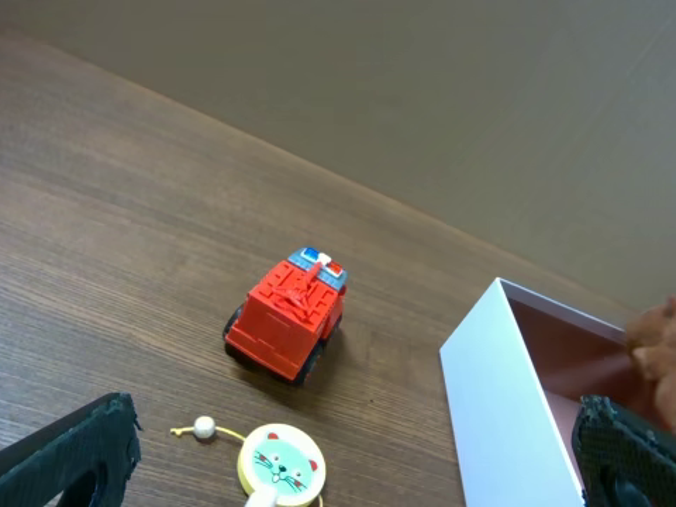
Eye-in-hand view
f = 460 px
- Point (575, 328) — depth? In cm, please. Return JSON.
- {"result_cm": 38.2}
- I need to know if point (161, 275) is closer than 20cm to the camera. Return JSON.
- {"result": false}
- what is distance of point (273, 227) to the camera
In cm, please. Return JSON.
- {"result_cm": 45.5}
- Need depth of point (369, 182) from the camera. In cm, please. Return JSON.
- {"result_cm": 62.3}
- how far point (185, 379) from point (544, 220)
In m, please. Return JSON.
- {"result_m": 0.530}
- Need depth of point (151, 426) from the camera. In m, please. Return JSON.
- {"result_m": 0.252}
